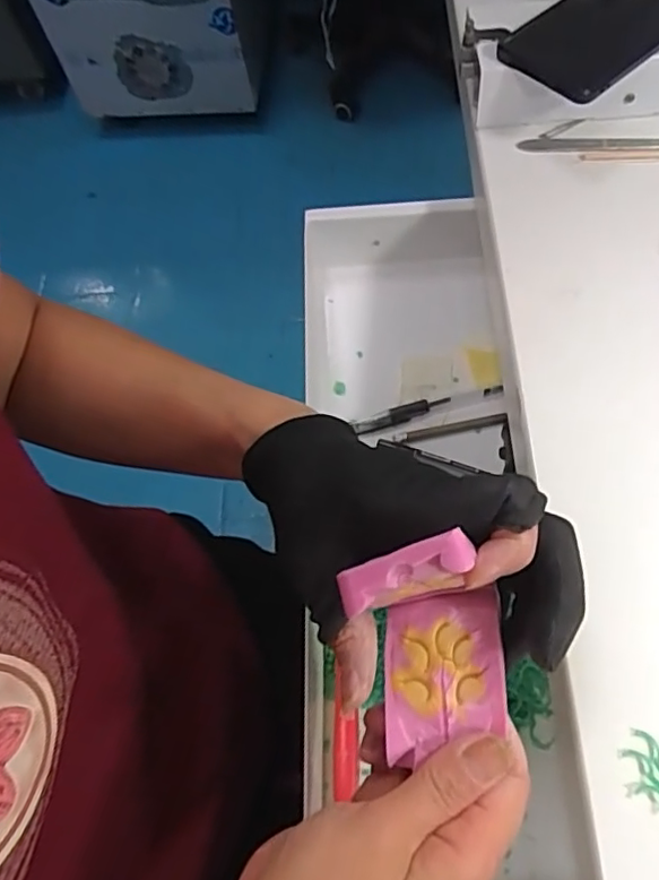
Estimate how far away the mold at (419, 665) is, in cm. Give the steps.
Endpoints: (457, 530), (336, 801)
Real span ≈ 10.5 cm
Span in pixels = √((457 − 336)² + (801 − 530)²) = 297 px
Focal length ≈ 640 px
Depth = focal length × real span / span in pixels = 640 × 10.5 / 297 = 22.6 cm
